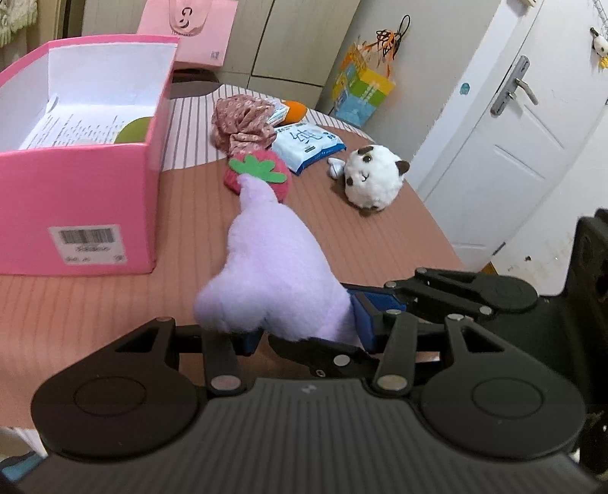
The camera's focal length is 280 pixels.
<question>Looking at the white round plush, how wide is it? Give it in centimeters.</question>
<answer>6.7 centimeters</answer>
<question>When you look at this photo, can you tell me which of the two, the floral cloth or the open pink box, is positioned farther away from the camera that took it?</question>
<answer>the floral cloth</answer>
<question>Which is further into the scene, the tissue pack or the white round plush?</question>
<answer>the tissue pack</answer>
<question>Please estimate how far the white door at x=513, y=133 lies from the brown table mat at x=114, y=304. Give it in centimeters.</question>
<answer>106.1 centimeters</answer>
<question>How far does the brown table mat lie from the point of view of this shot? Give it in centimeters.</question>
<answer>15.7 centimeters</answer>
